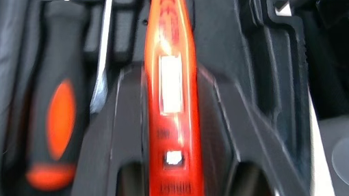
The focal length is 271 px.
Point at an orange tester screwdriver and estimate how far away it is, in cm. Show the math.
Position in the image: (169, 78)
Opposite edges: (145, 72), (196, 71)
Apparent size = √((196 − 145)² + (72 − 71)²) = 51 px
True size ≈ 1.7 cm
Depth = focal length × true size ÷ apparent size = 271 × 1.7 ÷ 51 = 9.0 cm
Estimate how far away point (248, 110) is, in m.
0.065
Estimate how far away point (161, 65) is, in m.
0.089
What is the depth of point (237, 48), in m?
0.152
